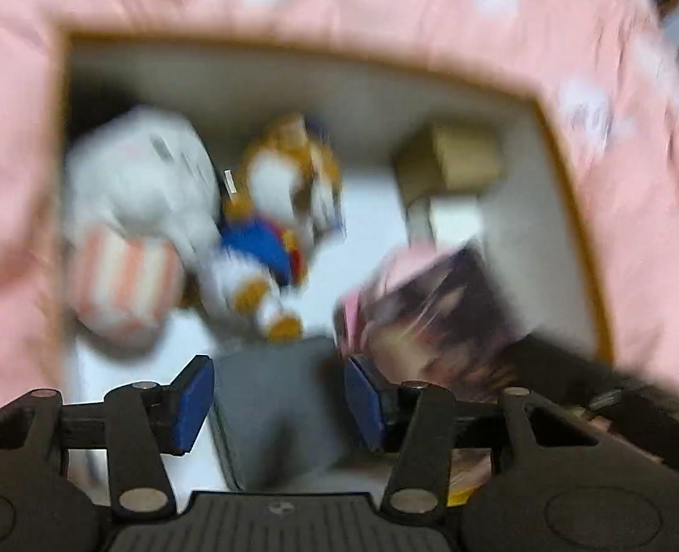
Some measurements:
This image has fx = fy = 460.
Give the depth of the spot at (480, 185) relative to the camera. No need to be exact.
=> ~326 mm
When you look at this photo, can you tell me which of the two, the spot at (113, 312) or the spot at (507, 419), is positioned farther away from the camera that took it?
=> the spot at (113, 312)
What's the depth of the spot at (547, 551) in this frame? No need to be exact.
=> ~50 mm
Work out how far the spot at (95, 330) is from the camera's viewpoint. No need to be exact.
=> ~196 mm
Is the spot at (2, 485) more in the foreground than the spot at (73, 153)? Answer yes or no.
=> yes
